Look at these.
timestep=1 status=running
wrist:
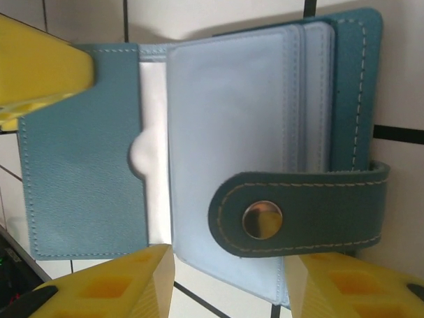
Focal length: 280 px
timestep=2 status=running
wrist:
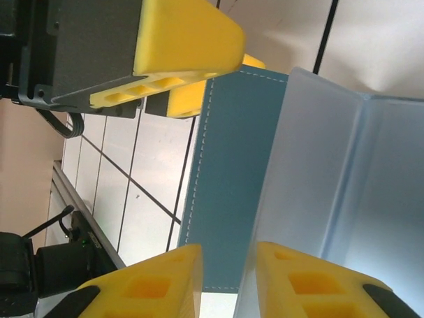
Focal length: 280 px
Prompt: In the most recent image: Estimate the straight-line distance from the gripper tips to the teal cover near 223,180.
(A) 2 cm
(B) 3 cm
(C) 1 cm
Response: (B) 3 cm

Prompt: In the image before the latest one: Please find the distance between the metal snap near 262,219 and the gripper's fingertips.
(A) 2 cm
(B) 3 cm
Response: (B) 3 cm

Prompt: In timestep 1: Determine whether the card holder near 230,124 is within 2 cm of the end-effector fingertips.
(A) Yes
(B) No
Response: (B) No

